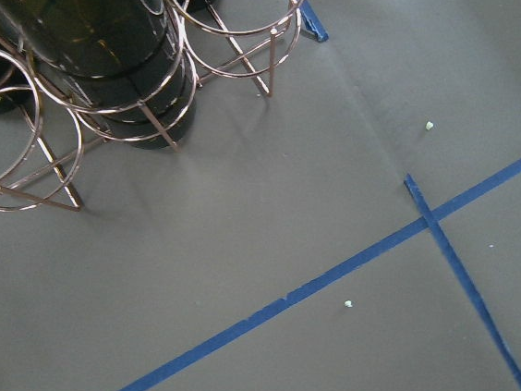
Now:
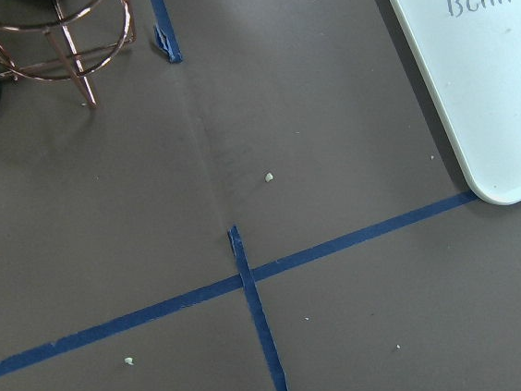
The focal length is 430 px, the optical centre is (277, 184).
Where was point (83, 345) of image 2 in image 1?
[308, 295]
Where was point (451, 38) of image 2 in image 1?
out of view
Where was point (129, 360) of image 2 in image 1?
[349, 303]
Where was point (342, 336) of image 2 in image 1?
out of view
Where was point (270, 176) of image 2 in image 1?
[430, 124]
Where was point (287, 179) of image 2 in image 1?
[446, 124]
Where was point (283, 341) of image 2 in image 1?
[474, 269]
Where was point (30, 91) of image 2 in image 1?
[213, 93]
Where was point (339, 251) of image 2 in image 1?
[507, 181]
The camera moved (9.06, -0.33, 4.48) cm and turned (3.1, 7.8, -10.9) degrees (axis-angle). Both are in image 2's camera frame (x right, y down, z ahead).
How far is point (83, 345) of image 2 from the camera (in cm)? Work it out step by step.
Same point in image 1: (308, 295)
Lens distortion: small
With the camera's turn undone = (308, 295) rotated by (-3.1, -7.8, 10.9) degrees = (226, 319)
Parallax in x = 226 - 83 = 143 px
Pixels from centre = 226 - 277 = -51 px
Depth = (focal length × move right - pixels from centre × move ahead) / parallax = (430 × 9.06 - (-51) × 4.48) / 143 = (3895.8 - (-228.48)) / 143 = 4124.28 / 143 = 28.8 cm
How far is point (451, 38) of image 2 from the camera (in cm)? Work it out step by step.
Same point in image 1: out of view, so can't triangulate
Depth by eye ≈ 40.5 cm
